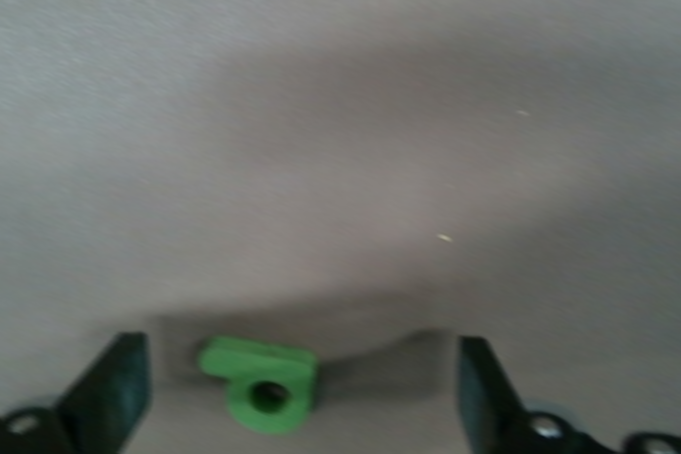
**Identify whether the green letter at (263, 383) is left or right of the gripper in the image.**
left

